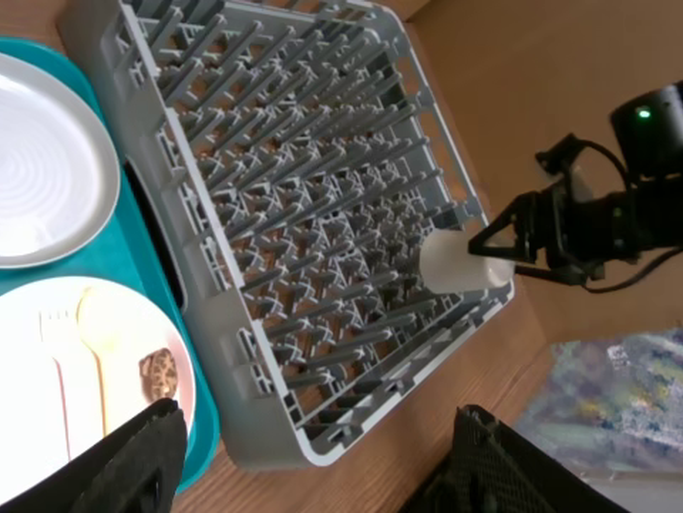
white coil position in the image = not visible
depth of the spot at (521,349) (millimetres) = 908
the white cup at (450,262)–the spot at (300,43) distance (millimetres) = 386
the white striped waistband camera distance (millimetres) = not in this picture
